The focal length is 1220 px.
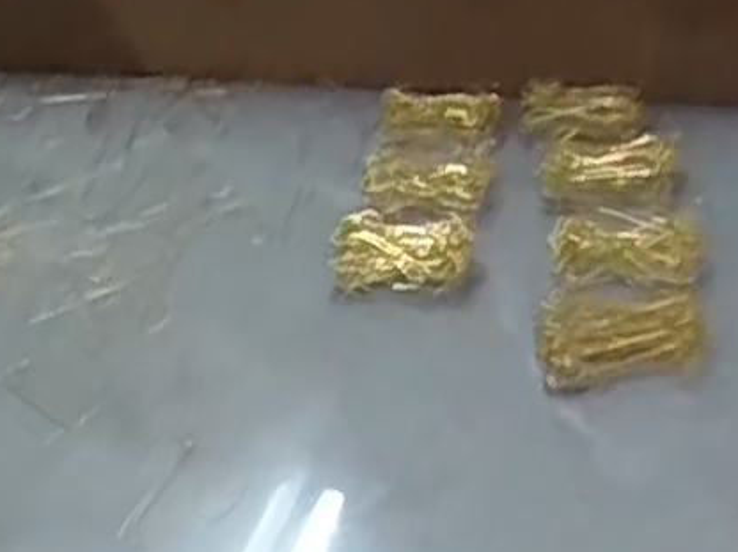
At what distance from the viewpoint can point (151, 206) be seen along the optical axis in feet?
2.302

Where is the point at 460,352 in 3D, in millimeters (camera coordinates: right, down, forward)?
(42, 35, 559)

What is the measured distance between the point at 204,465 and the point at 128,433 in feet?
0.156

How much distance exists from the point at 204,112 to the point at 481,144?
199mm

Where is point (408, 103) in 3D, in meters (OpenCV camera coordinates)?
(0.024, -0.105, 0.740)

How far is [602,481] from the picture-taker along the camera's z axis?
49.7 cm

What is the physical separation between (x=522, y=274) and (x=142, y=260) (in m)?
0.211

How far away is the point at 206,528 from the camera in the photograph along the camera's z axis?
490 mm

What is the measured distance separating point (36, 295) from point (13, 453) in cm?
13.2

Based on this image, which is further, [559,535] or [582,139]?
[582,139]

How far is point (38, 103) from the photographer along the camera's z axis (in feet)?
2.748

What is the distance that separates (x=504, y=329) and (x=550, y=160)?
0.146 m

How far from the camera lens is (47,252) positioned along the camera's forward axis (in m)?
0.682

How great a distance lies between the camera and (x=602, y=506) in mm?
483

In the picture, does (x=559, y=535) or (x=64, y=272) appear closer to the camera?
(x=559, y=535)

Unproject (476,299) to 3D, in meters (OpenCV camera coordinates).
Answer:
(0.052, 0.011, 0.587)

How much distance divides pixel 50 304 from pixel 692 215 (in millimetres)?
334

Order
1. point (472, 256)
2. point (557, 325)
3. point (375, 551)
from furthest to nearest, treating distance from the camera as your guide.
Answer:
point (472, 256)
point (557, 325)
point (375, 551)

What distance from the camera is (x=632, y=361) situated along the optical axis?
536 millimetres

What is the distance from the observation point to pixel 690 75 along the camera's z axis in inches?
31.62

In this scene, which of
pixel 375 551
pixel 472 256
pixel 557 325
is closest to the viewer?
pixel 375 551

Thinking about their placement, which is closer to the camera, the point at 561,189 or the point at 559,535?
the point at 559,535

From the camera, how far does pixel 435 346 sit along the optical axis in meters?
0.564
